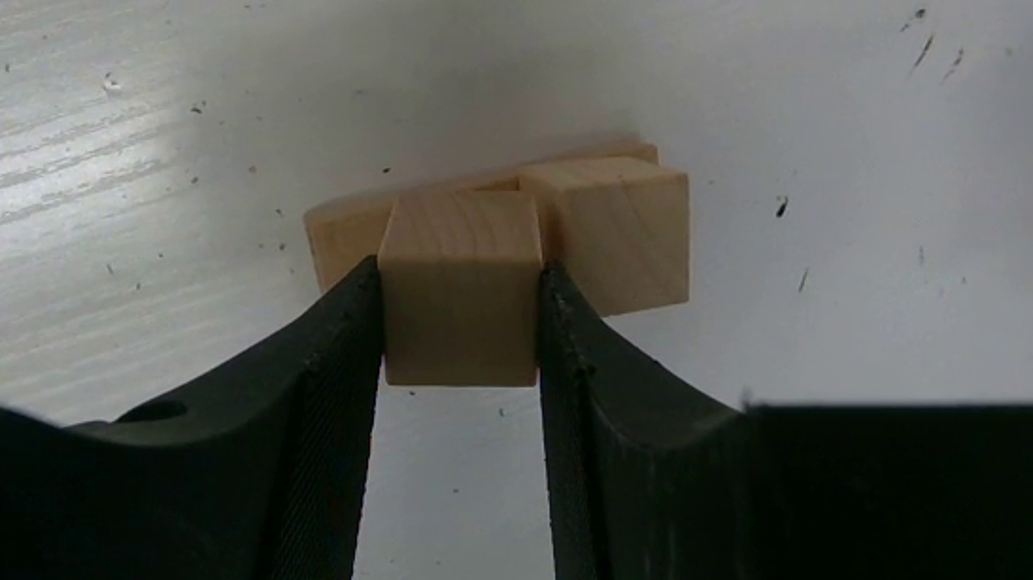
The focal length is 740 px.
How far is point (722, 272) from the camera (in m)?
0.219
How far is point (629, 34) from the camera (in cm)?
19.8
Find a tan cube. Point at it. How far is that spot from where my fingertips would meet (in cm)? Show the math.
Where the fingertips would meet: at (458, 269), depth ~ 14.9 cm
Tan cube: at (461, 254), depth ~ 13.4 cm
Ahead = object depth - fingertip depth = 13.4 - 14.9 = -1.5 cm
Right of the fingertips ~ 0.1 cm
Down from the fingertips ~ -0.4 cm
Distance = sqrt(ahead**2 + right**2 + down**2) = sqrt((-1.5)**2 + 0.1**2 + (-0.4)**2) = 1.6 cm
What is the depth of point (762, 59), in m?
0.211
